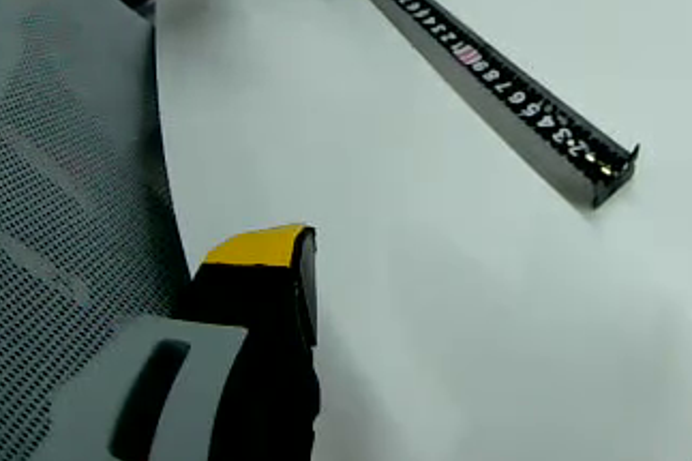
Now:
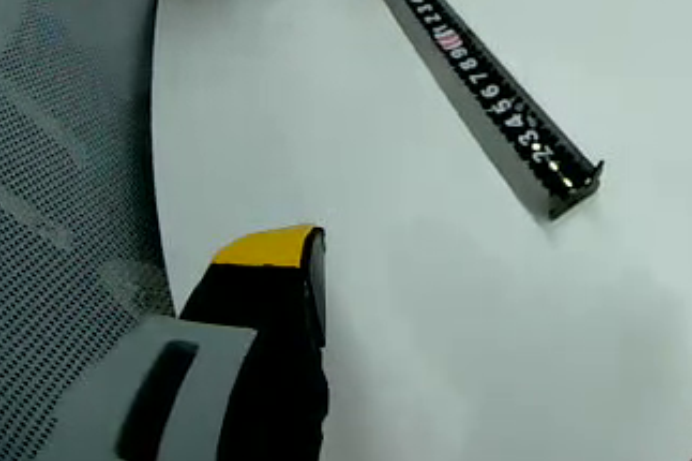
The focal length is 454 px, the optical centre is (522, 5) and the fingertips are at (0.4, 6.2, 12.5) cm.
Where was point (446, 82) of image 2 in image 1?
[470, 93]
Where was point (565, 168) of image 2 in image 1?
[602, 158]
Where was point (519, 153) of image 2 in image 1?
[556, 149]
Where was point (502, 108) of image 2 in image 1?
[532, 111]
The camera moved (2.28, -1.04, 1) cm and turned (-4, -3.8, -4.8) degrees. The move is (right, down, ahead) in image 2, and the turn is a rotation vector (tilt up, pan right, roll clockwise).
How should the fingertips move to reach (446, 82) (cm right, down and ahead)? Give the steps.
Same point in image 1: (470, 93)
Lens distortion: small
With the camera's turn undone = (470, 93) rotated by (4, 3.8, 4.8) degrees = (495, 57)
Disparity in x = 495 - 446 = 49 px
Pixels from centre = 495 - 522 = -27 px
Depth = (focal length · move right - pixels from centre · move ahead) / disparity = (454 · 2.28 - (-27) · 1) / 49 = (1035.12 - (-27)) / 49 = 1062.12 / 49 = 21.7 cm
Right of the camera = (x - centre x) · depth / focal length = (446 - 522) · 21.7 / 454 = -3.6 cm
Down from the camera = (y - centre y) · depth / focal length = (82 - 5) · 21.7 / 454 = 3.7 cm
From the fingertips = (right, down, depth) - fingertips = (-3.6, 3.7, 21.7) - (0.4, 6.2, 12.5) = (-4.0, -2.5, 9.2) cm
Between the fingers? no
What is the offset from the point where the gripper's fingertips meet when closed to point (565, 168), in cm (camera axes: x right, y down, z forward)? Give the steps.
Same point in image 1: (602, 158)
Lens distortion: small
With the camera's turn undone = (602, 158) rotated by (4, 3.8, 4.8) degrees = (620, 133)
Disparity in x = 620 - 565 = 55 px
Pixels from centre = 620 - 522 = 98 px
Depth = (focal length · move right - pixels from centre · move ahead) / disparity = (454 · 2.28 - 98 · 1) / 55 = (1035.12 - 98) / 55 = 937.12 / 55 = 17.0 cm
Right of the camera ≈ 1.7 cm
Down from the camera ≈ 6.4 cm
From the fingertips = (right, down, depth) - fingertips = (1.7, 6.4, 17.0) - (0.4, 6.2, 12.5) = (1.3, 0.2, 4.5) cm
Between the fingers? no
